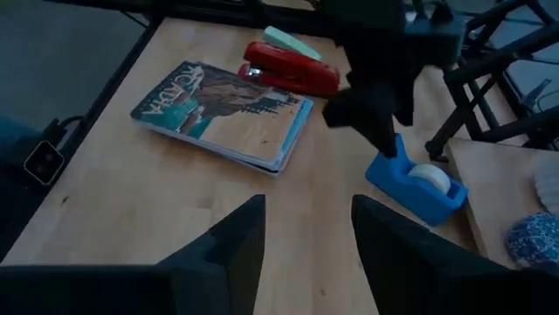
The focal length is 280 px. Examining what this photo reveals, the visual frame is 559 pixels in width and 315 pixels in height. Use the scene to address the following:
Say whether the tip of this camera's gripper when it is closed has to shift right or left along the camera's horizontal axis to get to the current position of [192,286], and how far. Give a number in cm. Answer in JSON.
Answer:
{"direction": "left", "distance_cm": 2.3}

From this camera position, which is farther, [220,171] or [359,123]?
[220,171]

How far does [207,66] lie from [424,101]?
40.5 cm

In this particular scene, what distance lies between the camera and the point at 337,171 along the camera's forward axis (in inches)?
16.37

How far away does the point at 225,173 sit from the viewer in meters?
0.394

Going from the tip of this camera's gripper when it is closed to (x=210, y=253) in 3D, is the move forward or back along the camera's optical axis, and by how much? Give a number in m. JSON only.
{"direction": "back", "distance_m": 0.047}

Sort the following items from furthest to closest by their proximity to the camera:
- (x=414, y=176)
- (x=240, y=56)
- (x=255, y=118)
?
(x=240, y=56)
(x=255, y=118)
(x=414, y=176)

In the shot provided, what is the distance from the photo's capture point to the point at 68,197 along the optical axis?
0.349 meters

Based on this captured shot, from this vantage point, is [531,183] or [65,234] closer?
[65,234]

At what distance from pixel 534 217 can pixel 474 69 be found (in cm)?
17.8

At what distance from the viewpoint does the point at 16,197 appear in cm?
32.9

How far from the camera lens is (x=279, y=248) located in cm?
33.8

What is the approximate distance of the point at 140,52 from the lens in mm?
538

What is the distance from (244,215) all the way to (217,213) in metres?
0.285

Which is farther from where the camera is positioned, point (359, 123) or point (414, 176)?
point (414, 176)

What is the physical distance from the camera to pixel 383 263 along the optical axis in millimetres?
80

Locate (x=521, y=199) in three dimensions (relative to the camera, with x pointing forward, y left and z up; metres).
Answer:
(0.361, -0.306, -0.053)

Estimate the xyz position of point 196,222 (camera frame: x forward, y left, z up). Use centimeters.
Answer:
(34.7, 10.5, -7.8)

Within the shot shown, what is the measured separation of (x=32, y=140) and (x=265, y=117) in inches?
11.34

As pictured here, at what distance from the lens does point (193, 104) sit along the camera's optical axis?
0.423 metres

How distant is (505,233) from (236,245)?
0.382 metres

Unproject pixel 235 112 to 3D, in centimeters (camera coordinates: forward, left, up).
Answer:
(42.2, 7.0, 6.8)

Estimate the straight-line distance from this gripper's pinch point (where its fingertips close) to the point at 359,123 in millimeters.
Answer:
177

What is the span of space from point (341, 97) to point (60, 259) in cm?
34.4

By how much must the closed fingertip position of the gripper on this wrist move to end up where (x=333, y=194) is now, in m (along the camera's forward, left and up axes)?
(0.281, -0.059, -0.030)

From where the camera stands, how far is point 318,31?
0.632 m

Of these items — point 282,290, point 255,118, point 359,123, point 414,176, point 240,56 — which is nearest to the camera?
point 359,123
